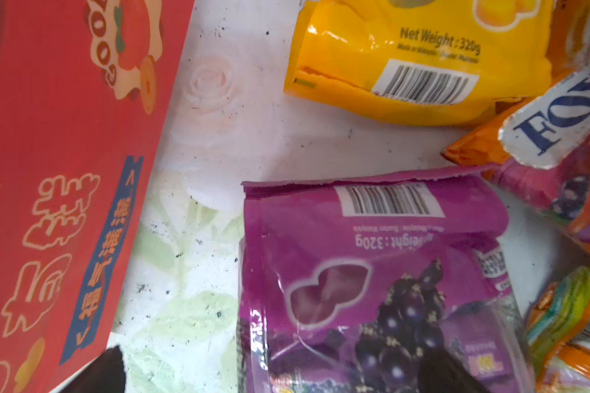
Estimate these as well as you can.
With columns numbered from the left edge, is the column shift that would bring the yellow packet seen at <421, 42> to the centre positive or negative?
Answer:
negative
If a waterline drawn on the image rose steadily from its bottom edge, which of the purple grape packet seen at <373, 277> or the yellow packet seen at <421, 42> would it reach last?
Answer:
the yellow packet
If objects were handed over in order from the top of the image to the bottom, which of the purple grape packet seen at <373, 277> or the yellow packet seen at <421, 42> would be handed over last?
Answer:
the purple grape packet
